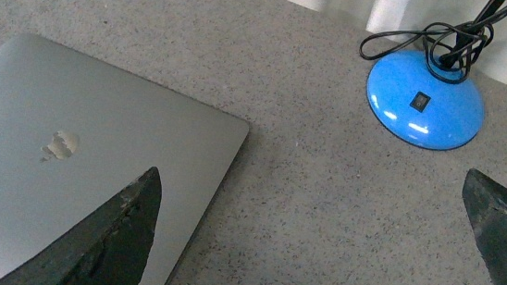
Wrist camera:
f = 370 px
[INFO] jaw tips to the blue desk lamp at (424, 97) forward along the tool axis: 27cm.
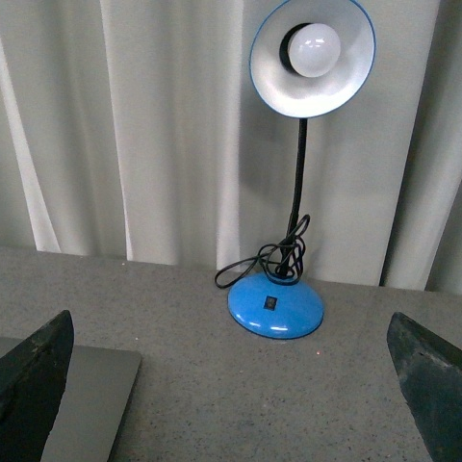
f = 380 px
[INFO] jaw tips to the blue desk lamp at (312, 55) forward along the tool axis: 33cm.
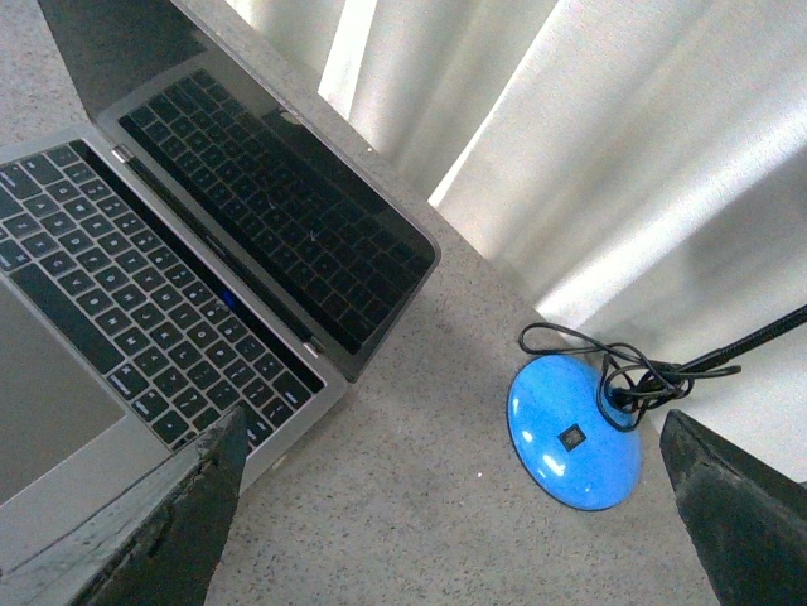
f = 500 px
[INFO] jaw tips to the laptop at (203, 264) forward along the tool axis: 26cm.
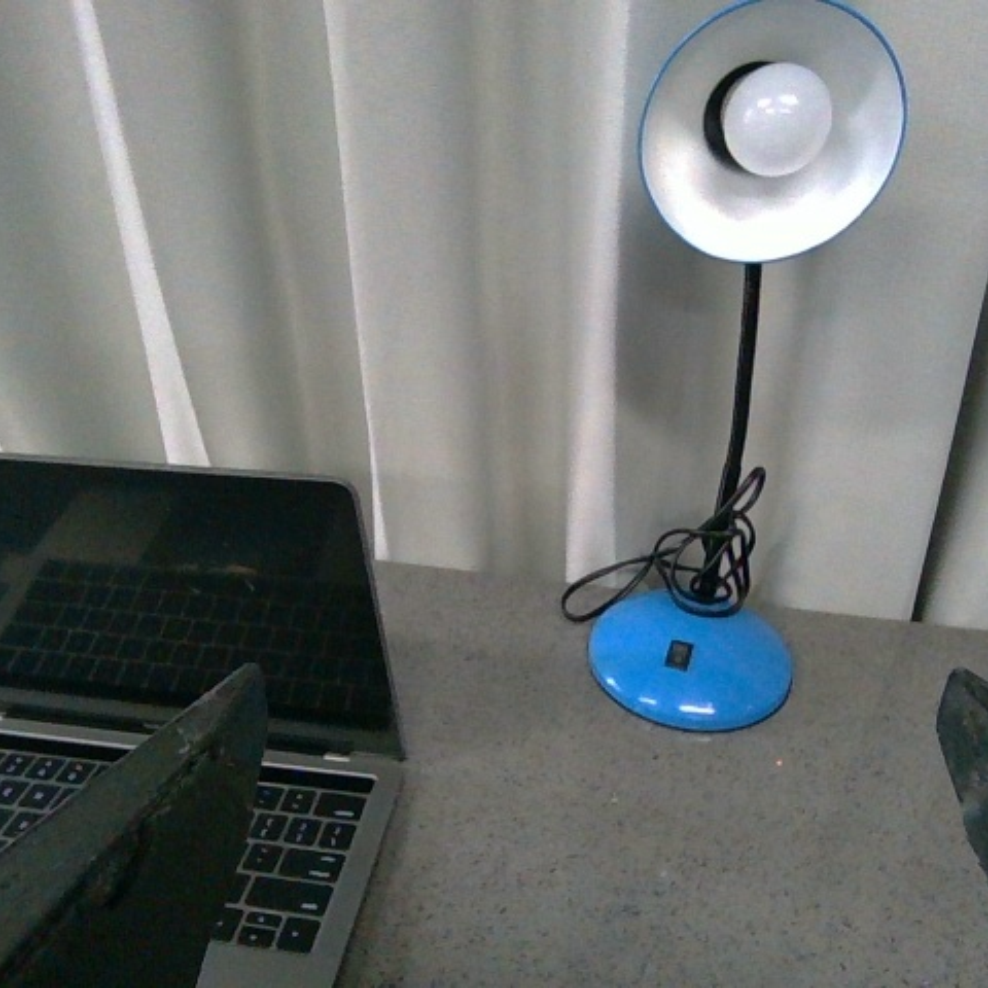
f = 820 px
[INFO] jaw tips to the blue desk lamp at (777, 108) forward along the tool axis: 33cm.
